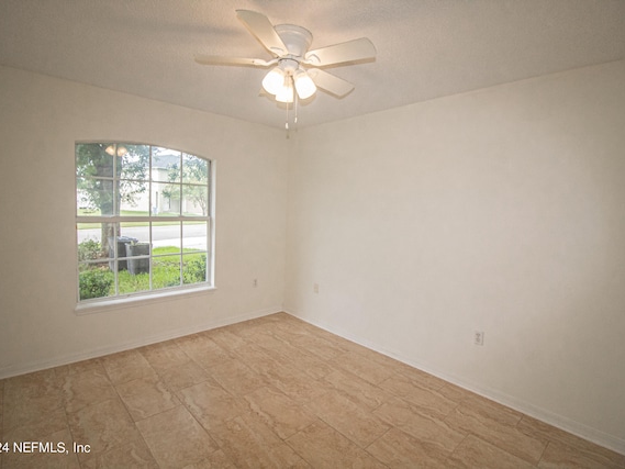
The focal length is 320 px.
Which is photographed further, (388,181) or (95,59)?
(388,181)

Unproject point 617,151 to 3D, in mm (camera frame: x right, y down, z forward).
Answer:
(1955, -535, 2010)

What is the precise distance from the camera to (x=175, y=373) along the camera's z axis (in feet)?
9.41

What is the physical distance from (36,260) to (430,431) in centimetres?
340

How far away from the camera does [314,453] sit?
199 centimetres

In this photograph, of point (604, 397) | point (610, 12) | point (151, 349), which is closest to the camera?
point (610, 12)

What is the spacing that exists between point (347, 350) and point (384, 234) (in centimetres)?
129

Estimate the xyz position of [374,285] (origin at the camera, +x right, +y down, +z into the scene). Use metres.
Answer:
(0.67, 0.54, 3.46)

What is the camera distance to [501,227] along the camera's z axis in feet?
8.27

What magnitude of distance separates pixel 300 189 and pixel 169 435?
2994 mm

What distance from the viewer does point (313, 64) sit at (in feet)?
6.08

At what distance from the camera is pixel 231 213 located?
13.0 feet

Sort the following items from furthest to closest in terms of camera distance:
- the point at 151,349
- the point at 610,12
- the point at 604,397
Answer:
the point at 151,349 > the point at 604,397 > the point at 610,12

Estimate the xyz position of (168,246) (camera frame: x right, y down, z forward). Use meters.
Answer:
(-1.62, 0.13, 3.66)

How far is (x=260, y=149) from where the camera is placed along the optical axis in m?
4.15

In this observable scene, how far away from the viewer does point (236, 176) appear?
3.96 meters

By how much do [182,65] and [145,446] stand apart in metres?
2.59

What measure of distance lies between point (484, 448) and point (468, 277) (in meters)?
1.24

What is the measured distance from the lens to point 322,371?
117 inches

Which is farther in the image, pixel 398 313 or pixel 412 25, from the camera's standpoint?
pixel 398 313

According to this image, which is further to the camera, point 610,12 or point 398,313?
point 398,313

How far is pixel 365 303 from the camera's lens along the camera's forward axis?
355 centimetres

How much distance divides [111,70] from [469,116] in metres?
2.91
